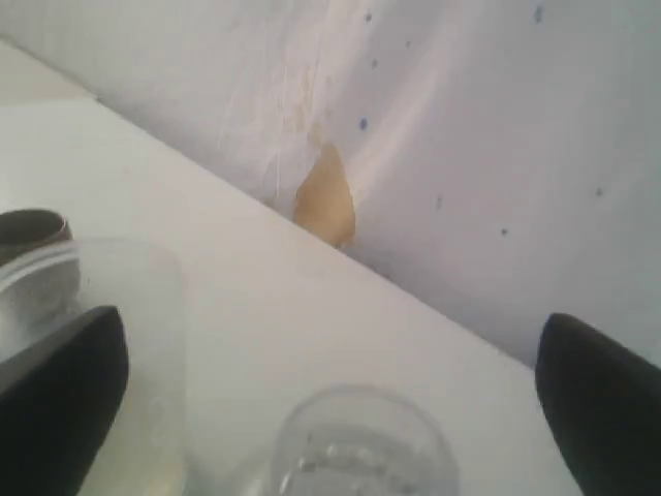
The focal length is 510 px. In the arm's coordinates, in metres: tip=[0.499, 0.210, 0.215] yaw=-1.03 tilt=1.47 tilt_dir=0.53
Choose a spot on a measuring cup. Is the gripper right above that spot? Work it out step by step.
Measuring cup: pixel (363, 445)
Spot straight below the gripper: below the image
Error right in the image ≈ 0.042 m
Error up in the image ≈ 0.165 m
Image right, in the arm's axes = (cos(yaw), sin(yaw)) = (cos(-1.03), sin(-1.03)) = (0.515, -0.857)
Image up, in the arm's axes = (-sin(yaw), cos(yaw)) = (0.857, 0.515)
Move = error right · image right + error up · image up = 0.042 · (0.515, -0.857) + 0.165 · (0.857, 0.515) = (0.163, 0.049) m
New position = tip + move = (0.499, 0.210) + (0.163, 0.049) = (0.662, 0.259) m
Length of the move = √(0.163² + 0.049²) = 0.170 m
Lined up (within 0.02 m)? 0.170 ≥ 0.02, so no
